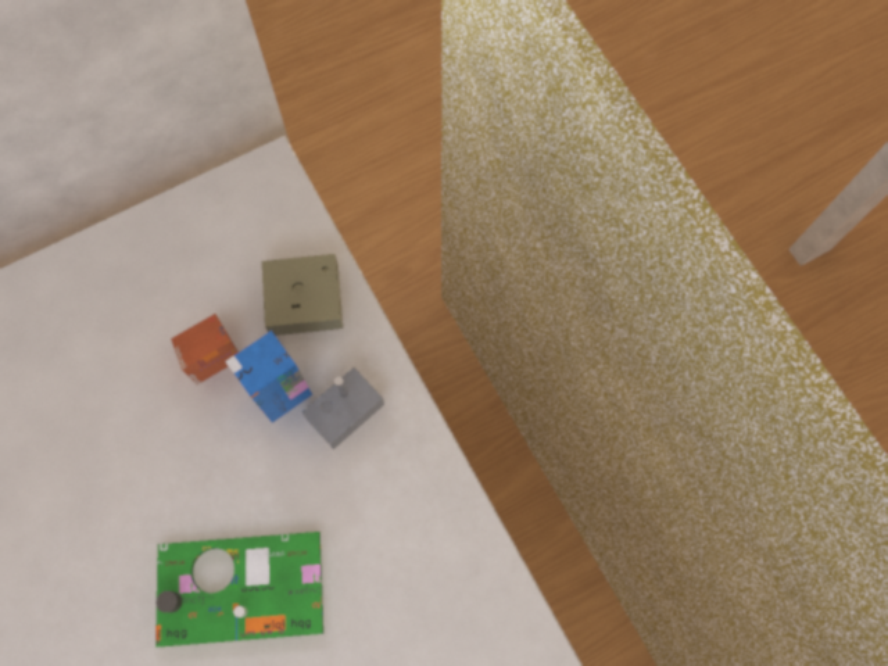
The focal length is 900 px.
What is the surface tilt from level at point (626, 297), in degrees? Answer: 90 degrees
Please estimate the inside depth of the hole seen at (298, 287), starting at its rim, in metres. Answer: 0.006 m
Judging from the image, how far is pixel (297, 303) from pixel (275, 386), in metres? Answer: 0.136 m
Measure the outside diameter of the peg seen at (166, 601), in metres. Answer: 0.021 m
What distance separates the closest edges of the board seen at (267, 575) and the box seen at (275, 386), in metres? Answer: 0.125 m
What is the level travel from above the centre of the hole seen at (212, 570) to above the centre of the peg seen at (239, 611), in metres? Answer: 0.055 m
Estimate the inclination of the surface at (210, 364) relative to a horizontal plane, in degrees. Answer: 90 degrees
